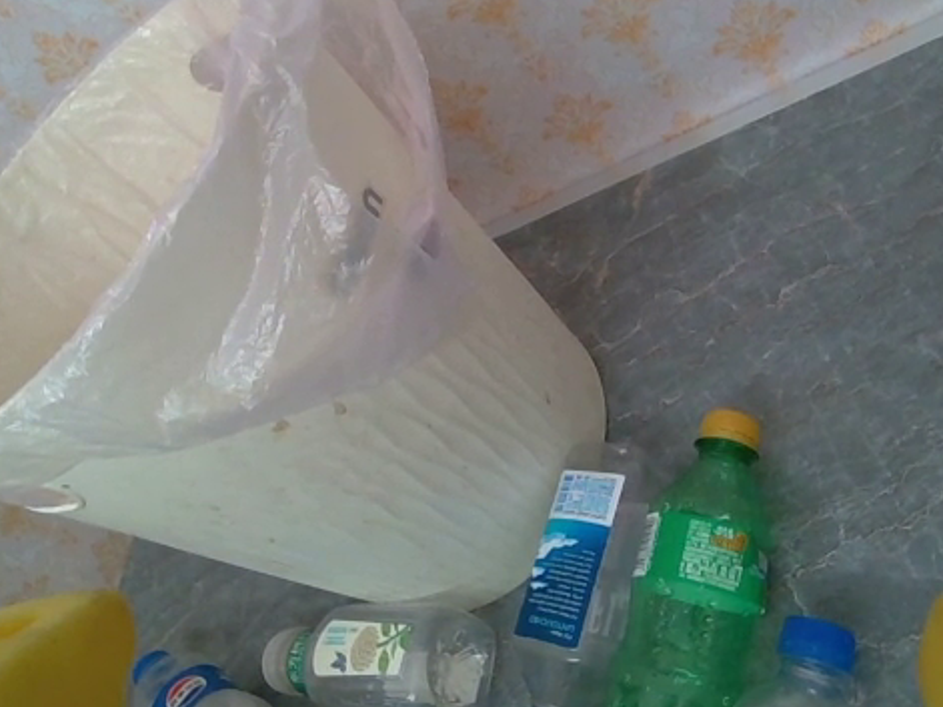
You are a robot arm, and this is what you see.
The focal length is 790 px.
If the green bottle at (689, 603) were pushed a little toward the left edge of the frame, would it get farther from the centre?
no
If a crop box centered on the white-labelled bottle at (389, 659) were slid until it was centered on the green bottle at (689, 603), would it slide left or right?
right
If the white-labelled bottle at (389, 659) and the blue-labelled bottle at (579, 563) swapped places, on which side of the white-labelled bottle at (389, 659) would the blue-labelled bottle at (579, 563) then be in the image, right or left?
left
